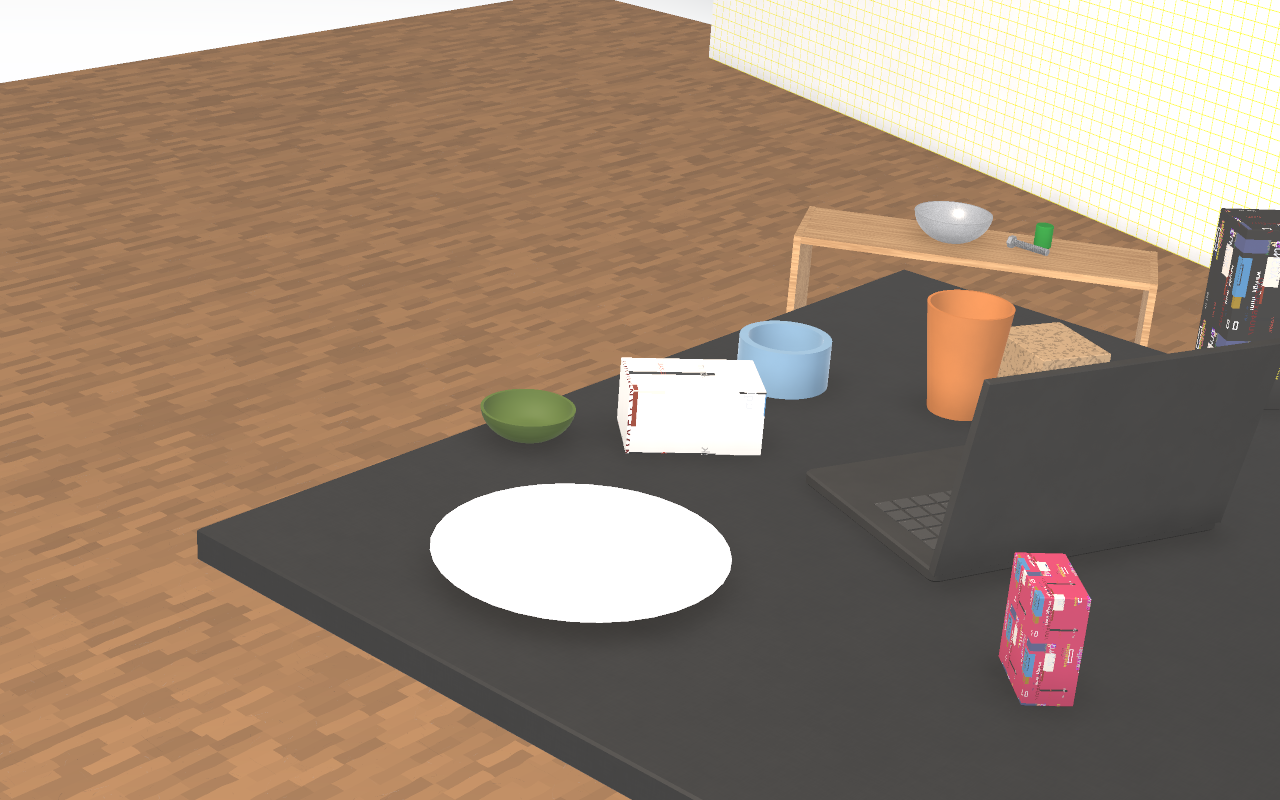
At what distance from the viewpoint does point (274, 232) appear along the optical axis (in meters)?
5.14

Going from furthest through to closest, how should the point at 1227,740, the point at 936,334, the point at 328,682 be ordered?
the point at 328,682, the point at 936,334, the point at 1227,740

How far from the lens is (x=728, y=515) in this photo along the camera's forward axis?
5.815 ft

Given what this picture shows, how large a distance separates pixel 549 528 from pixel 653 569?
10.8 cm

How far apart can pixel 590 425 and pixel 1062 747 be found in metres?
0.63

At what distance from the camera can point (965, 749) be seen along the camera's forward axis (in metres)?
1.45

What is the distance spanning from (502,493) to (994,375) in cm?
53.7

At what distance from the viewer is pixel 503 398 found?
1921mm

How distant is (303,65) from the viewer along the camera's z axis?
6.71 m

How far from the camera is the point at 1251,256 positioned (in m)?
2.01

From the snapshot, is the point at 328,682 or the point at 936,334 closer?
the point at 936,334

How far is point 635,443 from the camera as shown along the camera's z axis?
1874 millimetres

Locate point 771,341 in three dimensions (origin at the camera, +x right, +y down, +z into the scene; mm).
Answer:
(135, -60, 2089)

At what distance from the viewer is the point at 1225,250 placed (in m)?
2.05

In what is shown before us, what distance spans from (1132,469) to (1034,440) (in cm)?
12.6

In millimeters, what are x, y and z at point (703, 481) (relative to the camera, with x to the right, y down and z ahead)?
(57, 73, 1833)

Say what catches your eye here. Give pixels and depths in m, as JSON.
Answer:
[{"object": "cup", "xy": [963, 348], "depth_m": 1.964}, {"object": "plate", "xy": [580, 553], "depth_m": 1.679}]

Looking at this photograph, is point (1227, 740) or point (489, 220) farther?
point (489, 220)
